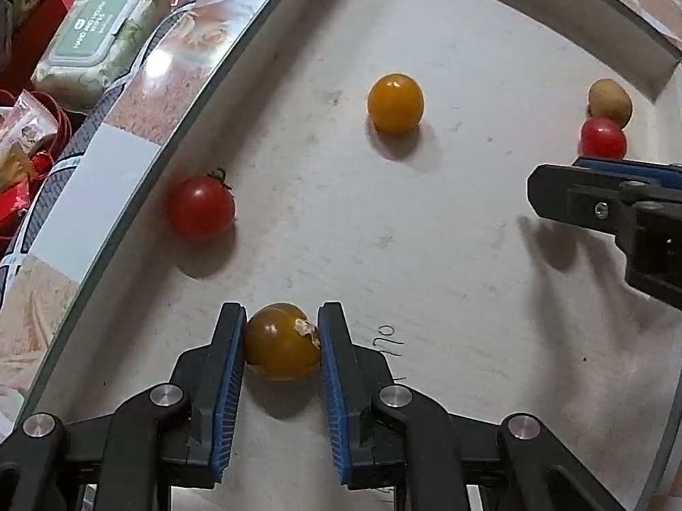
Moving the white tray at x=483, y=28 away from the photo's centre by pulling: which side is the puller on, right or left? right
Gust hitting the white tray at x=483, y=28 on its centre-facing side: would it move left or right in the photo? right
